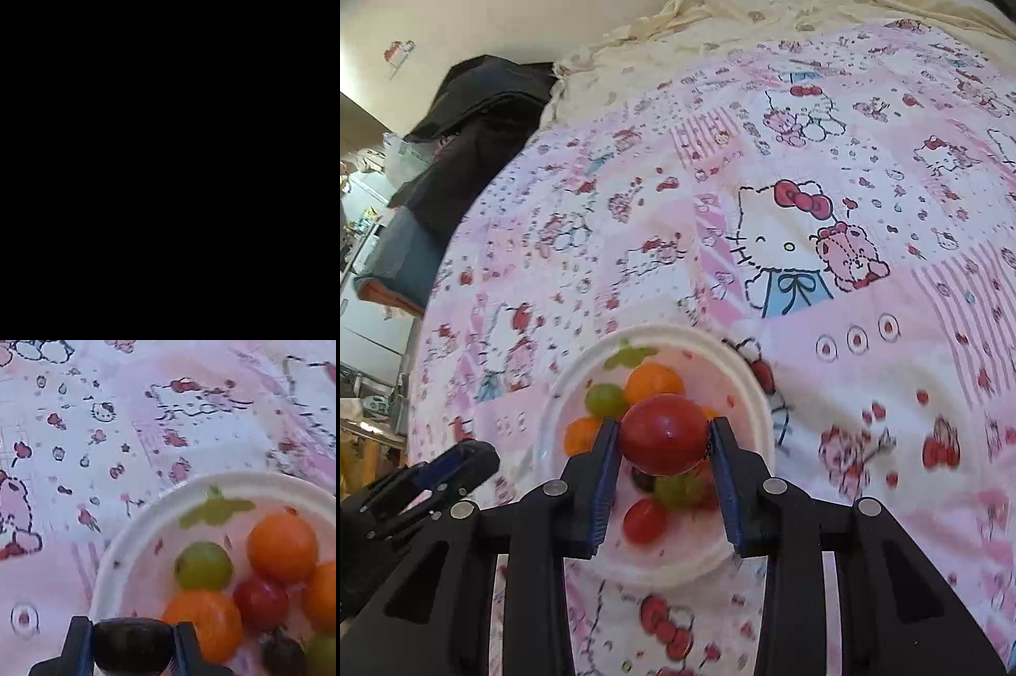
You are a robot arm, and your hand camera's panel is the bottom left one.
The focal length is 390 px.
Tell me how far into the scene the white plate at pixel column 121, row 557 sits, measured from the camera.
It's roughly 20.4 cm from the lens.
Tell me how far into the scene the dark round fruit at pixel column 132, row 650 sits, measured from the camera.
It's roughly 11.3 cm from the lens.
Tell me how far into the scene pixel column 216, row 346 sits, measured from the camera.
It's roughly 33.5 cm from the lens.
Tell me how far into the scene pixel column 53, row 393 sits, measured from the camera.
It's roughly 27.3 cm from the lens.
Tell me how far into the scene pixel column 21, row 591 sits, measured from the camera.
It's roughly 18.7 cm from the lens.
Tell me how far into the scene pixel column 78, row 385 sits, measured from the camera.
It's roughly 28.3 cm from the lens.
